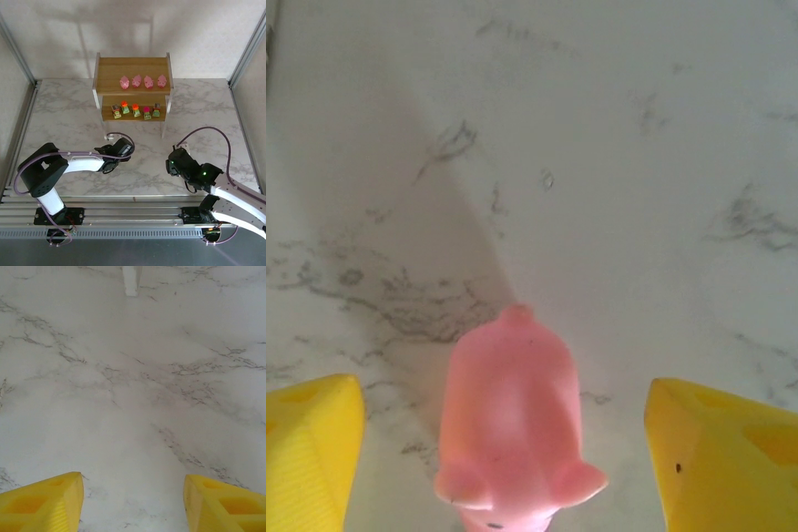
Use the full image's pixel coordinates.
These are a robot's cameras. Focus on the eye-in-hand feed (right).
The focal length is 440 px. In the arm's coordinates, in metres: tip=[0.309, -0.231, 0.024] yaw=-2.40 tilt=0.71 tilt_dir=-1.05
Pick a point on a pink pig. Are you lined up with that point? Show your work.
Pink pig: pixel (508, 427)
Going straight down, the gripper lands at: (504, 399)
Error right in the picture: about -0.001 m
Error up in the picture: about -0.004 m
Picture right, in the arm's axes = (cos(yaw), sin(yaw)) = (cos(-2.40), sin(-2.40)) = (-0.737, -0.675)
Picture up, in the arm's axes = (-sin(yaw), cos(yaw)) = (0.675, -0.737)
Move = error right * picture right + error up * picture up = -0.001 * (-0.737, -0.675) + (-0.004) * (0.675, -0.737) = (-0.002, 0.004) m
Target = tip + move = (0.309, -0.231) + (-0.002, 0.004) = (0.307, -0.227) m
Length of the move = sqrt((-0.002)^2 + 0.004^2) = 0.004 m
Lined up (within 0.02 m)? 0.004 < 0.02, so yes
